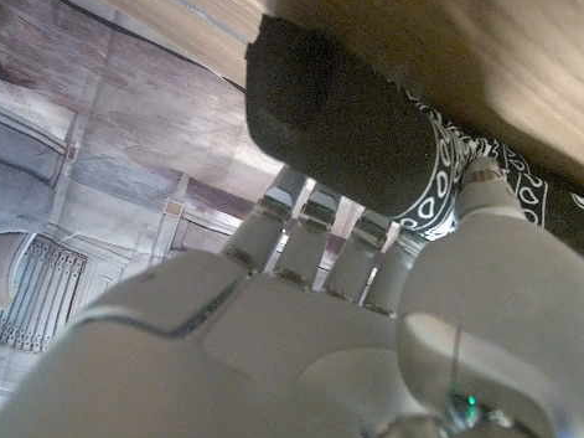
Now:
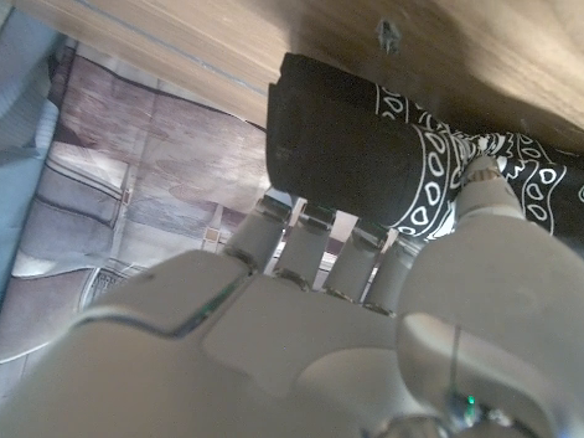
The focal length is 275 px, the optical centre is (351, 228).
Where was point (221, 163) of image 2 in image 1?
[189, 124]
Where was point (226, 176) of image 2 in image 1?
[195, 141]
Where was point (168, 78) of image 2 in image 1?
[128, 11]
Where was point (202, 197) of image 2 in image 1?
[165, 163]
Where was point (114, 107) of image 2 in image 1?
[57, 38]
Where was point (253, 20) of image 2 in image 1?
out of view
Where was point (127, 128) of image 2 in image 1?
[74, 67]
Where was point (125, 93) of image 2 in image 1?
[73, 23]
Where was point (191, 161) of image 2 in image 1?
[153, 118]
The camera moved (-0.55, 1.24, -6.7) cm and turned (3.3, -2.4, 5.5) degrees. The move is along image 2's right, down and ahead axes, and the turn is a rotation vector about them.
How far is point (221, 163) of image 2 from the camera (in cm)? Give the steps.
Match in image 1: (189, 124)
Lens distortion: small, but non-square pixels can throw off triangulation
Depth ≈ 55.8 cm
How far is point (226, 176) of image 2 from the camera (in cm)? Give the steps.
Match in image 1: (195, 141)
Lens distortion: small, but non-square pixels can throw off triangulation
Depth ≈ 56.1 cm
